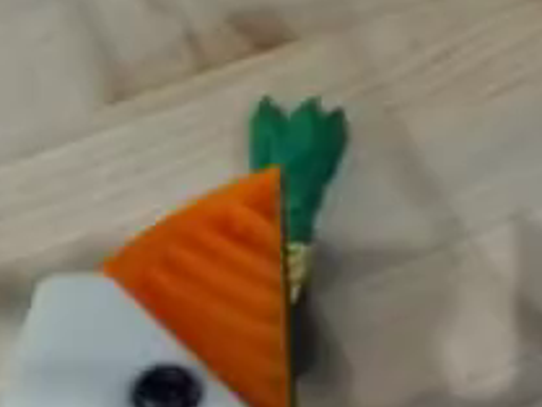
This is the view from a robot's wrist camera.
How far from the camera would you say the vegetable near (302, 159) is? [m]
0.321 m.
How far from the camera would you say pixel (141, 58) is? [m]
0.348 m.
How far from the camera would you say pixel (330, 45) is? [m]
0.355 m.
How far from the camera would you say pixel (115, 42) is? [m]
0.348 m.
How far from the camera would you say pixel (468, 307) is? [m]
0.345 m.
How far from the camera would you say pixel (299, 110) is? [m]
0.325 m.
